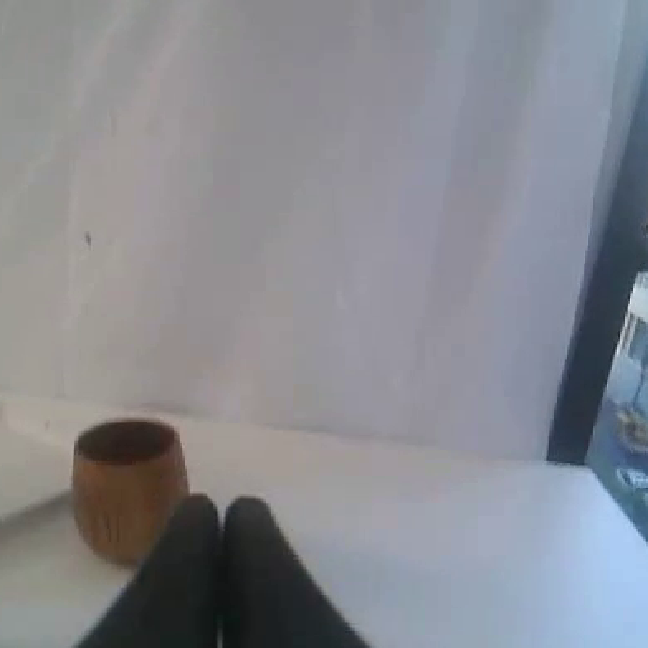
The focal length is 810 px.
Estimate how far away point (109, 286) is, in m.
0.744
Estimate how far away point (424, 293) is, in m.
0.713
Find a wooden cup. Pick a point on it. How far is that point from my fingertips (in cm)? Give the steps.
Where the fingertips would meet: at (221, 589), depth ≈ 12.0 cm
Wooden cup: at (131, 475), depth ≈ 49.9 cm
Ahead = object depth − fingertip depth = 49.9 − 12.0 = 37.9 cm
Right of the fingertips ≈ -5.0 cm
Down from the fingertips ≈ 3.7 cm
Distance = √(ahead² + right² + down²) = √(37.9² + (-5.0)² + 3.7²) = 38.4 cm
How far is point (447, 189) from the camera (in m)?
0.686
